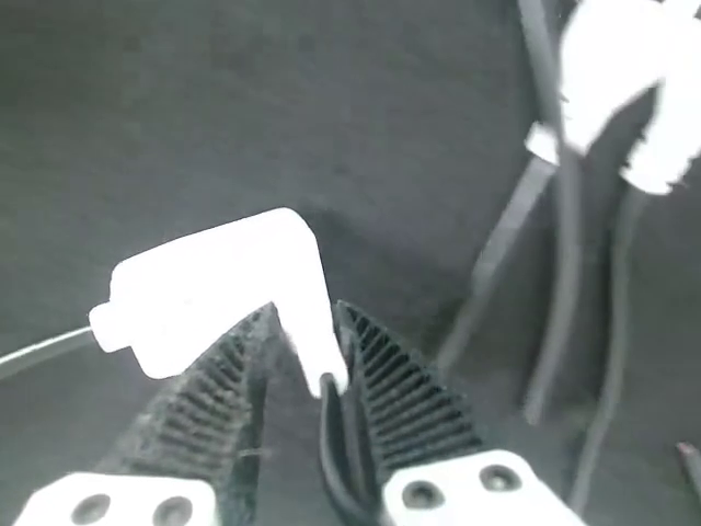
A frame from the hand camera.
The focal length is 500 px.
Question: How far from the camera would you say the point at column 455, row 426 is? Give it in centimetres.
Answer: The depth is 8.8 centimetres.

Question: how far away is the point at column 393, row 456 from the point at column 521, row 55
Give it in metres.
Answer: About 0.092 metres.

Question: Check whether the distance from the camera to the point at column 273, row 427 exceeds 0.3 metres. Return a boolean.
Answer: false

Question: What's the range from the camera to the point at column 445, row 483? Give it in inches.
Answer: Somewhere near 3.0 inches.

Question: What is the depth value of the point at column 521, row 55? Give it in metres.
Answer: I'd say 0.115 metres.

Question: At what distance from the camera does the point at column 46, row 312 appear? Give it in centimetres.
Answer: That's 14.5 centimetres.

